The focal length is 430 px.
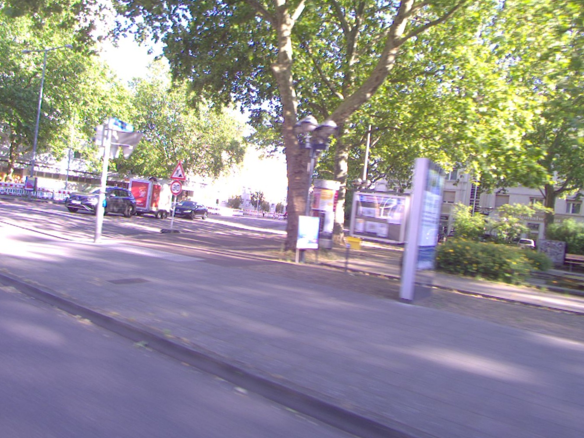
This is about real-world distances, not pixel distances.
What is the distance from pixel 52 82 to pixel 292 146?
3024 cm

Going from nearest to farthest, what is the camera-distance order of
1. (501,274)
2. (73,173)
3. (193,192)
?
(501,274), (73,173), (193,192)

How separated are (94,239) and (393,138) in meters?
20.0

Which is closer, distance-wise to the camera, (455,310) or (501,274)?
(455,310)

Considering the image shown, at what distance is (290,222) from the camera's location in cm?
1411

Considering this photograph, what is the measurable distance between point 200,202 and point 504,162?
57.6 m

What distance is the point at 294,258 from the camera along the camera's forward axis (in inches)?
518

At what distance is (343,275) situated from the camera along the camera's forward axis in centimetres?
1039

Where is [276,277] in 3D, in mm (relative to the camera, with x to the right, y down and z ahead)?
(-302, 1116, 8580)

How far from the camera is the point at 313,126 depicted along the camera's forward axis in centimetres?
1159

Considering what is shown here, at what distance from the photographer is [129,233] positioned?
54.5ft

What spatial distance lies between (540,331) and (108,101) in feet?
157

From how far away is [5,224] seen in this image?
13.4 meters

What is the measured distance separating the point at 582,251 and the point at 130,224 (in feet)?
73.3

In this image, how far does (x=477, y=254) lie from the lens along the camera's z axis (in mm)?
12568

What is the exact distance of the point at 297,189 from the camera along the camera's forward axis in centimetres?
1419

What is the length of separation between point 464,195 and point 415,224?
5458 centimetres

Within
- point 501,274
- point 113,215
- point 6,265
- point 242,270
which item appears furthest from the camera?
point 113,215

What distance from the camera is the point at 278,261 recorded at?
1200 centimetres

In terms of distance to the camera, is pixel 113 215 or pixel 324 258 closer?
pixel 324 258

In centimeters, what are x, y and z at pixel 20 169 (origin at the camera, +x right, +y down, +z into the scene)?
(-3509, -620, 5560)

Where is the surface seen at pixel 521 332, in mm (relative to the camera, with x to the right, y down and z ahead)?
(3297, 1568, 6224)

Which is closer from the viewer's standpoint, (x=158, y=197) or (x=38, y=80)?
(x=158, y=197)
